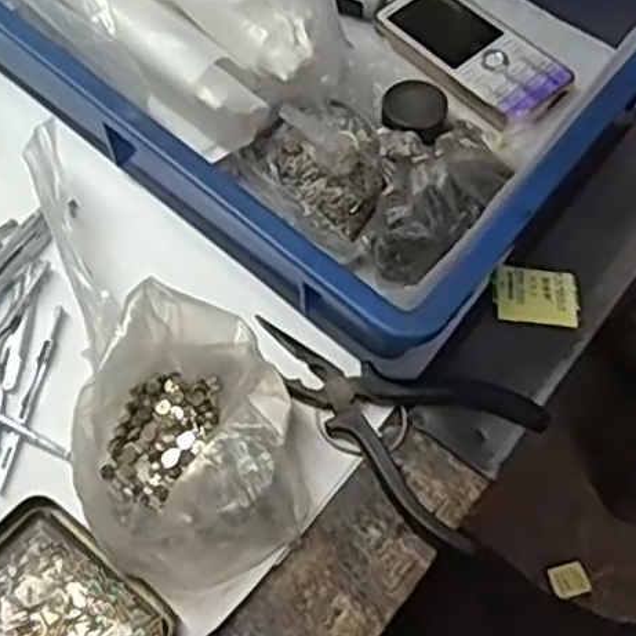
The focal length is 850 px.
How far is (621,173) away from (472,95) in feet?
0.337

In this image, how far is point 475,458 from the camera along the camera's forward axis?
43.2cm

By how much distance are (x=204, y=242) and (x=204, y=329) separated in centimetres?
10.0

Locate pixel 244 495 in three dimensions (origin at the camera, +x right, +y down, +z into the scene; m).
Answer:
(-0.034, 0.082, 0.392)

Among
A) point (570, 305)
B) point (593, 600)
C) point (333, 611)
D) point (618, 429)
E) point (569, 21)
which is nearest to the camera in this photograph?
point (333, 611)

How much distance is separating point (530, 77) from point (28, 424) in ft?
1.154

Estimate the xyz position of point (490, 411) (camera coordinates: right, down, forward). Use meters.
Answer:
(0.086, 0.047, 0.436)

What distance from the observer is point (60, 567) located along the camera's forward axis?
38.9 centimetres

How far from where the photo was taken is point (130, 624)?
37.9 centimetres

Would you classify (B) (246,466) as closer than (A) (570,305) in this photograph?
Yes

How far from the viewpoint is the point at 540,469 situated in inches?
45.51

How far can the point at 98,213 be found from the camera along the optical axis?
49.4 centimetres

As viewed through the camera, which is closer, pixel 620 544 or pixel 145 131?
pixel 145 131

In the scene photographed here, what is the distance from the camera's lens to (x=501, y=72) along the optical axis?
0.518 m

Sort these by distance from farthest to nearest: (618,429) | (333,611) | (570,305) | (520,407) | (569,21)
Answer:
(618,429) > (569,21) > (570,305) > (520,407) > (333,611)

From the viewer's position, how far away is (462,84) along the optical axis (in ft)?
1.705

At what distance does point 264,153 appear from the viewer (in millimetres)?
493

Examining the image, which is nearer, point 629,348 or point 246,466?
point 246,466

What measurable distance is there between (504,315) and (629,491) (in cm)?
78.2

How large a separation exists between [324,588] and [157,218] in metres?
0.229

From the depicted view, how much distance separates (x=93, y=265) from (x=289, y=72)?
0.513ft

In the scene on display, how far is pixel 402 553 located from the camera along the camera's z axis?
409mm

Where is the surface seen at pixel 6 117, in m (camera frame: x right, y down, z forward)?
(-0.199, -0.128, 0.523)
